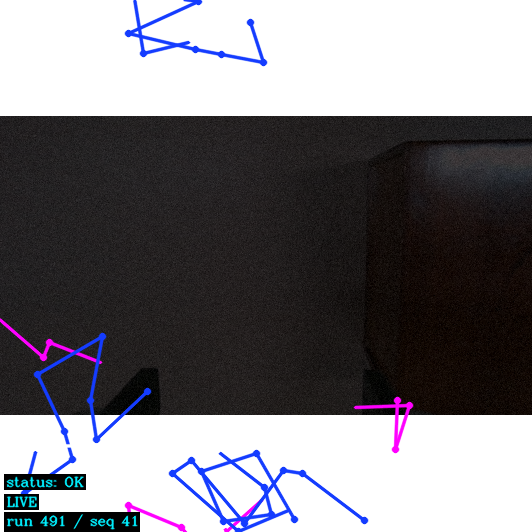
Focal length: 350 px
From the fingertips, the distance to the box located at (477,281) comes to 34.4 cm.
